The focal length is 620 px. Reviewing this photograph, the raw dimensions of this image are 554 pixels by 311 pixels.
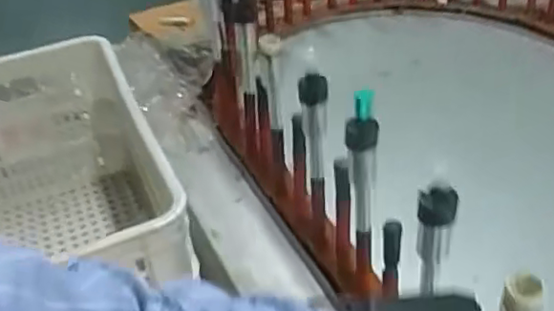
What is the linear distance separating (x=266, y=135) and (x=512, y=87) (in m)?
0.46

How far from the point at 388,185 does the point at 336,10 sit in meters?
0.39

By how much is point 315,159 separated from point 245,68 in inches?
9.49

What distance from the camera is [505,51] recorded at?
1.11 m

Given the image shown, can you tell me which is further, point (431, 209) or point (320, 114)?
point (320, 114)

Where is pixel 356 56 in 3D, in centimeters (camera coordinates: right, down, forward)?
(15.2, -18.9, 119.3)

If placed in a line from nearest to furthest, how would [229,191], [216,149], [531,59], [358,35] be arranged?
[229,191]
[216,149]
[531,59]
[358,35]

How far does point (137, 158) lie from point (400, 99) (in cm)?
50.7

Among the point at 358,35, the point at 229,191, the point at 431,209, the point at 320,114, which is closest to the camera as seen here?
the point at 431,209

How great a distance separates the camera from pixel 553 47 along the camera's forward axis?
1.09m

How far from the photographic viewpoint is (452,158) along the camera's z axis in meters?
1.15

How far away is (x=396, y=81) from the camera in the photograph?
3.818 ft

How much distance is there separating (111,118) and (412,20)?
0.62 meters

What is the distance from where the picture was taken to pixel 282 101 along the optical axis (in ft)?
3.57

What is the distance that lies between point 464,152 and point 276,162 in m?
0.38

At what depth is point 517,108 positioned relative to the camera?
1.08 m

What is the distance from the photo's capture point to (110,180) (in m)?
1.19

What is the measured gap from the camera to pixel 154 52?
4.117 feet

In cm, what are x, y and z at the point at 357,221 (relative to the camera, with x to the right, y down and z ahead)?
(8.2, 6.7, 62.9)

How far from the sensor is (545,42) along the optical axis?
3.624 ft

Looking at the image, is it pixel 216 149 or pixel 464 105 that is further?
pixel 464 105

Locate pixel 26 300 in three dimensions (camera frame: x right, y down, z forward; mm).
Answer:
(-107, 62, 266)

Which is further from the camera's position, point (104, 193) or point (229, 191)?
point (104, 193)
